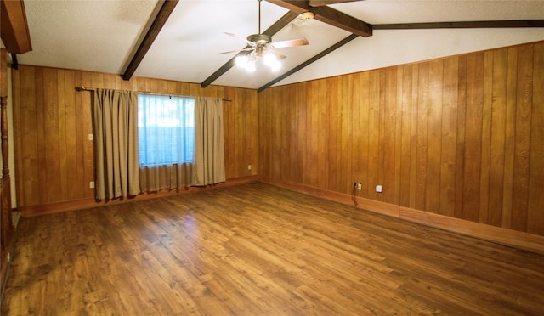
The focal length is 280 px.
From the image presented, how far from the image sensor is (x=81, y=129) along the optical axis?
4570mm

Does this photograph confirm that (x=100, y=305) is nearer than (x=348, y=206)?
Yes

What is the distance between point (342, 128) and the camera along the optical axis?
497 cm

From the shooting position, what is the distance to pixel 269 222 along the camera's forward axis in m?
4.04

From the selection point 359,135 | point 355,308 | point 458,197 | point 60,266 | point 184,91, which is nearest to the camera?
point 355,308

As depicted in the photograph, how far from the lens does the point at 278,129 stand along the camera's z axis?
20.8 feet

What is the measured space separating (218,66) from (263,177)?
2863mm

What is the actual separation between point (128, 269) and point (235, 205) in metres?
2.32

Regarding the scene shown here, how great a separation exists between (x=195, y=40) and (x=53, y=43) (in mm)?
1817

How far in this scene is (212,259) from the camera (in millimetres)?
2883

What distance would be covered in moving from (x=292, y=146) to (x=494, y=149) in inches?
137

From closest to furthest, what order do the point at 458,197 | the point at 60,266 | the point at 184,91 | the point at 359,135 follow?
the point at 60,266 < the point at 458,197 < the point at 359,135 < the point at 184,91

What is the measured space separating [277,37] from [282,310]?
3840 mm

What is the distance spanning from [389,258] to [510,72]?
254cm

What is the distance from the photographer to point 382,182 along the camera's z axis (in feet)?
14.5

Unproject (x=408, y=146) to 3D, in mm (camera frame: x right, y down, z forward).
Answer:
(2021, -170, 4102)

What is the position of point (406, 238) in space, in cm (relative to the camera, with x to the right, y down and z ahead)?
(167, 100, 344)

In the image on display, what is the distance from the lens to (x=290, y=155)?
6070mm

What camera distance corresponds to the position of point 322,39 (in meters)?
4.58

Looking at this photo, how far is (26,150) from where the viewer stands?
415 cm

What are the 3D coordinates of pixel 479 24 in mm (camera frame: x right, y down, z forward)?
(2443, -1574, 3254)

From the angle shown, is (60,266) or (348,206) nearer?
(60,266)
